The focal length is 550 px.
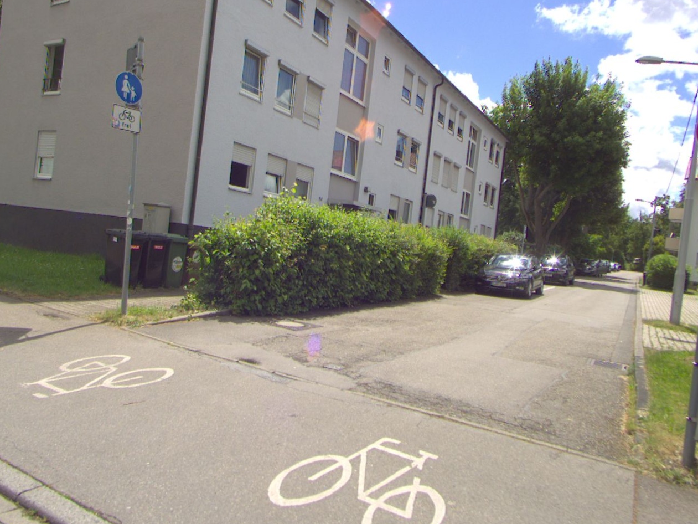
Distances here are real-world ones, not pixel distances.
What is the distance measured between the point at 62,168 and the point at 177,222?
512 centimetres

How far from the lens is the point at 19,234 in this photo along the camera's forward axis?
16328mm

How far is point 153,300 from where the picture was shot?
30.6 ft

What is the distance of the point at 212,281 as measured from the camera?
9.31 meters

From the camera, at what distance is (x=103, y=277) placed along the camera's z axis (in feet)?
34.6

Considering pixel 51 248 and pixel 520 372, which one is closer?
pixel 520 372

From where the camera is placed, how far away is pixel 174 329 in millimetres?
7206

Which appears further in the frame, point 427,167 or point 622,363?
point 427,167

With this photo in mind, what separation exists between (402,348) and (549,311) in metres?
9.32

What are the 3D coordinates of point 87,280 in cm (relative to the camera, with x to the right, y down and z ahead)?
(-476, 32, 969)

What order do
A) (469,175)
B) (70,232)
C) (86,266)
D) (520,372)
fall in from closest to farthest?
(520,372) < (86,266) < (70,232) < (469,175)

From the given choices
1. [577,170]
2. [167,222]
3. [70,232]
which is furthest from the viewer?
[577,170]

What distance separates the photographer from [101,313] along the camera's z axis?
758cm

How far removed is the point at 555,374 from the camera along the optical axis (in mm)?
7005

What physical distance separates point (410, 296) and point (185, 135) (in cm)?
715

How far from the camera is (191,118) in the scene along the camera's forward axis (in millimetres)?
12939

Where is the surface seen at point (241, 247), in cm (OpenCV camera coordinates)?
(-179, -23, 893)

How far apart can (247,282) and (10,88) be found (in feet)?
45.3

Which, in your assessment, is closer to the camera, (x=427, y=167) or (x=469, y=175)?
(x=427, y=167)

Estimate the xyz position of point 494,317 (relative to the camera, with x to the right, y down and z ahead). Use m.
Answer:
(3.25, 1.20, 12.56)

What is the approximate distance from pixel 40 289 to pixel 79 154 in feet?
26.1

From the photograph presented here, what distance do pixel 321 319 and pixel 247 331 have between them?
2.26 meters

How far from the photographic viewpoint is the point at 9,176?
16.7 m
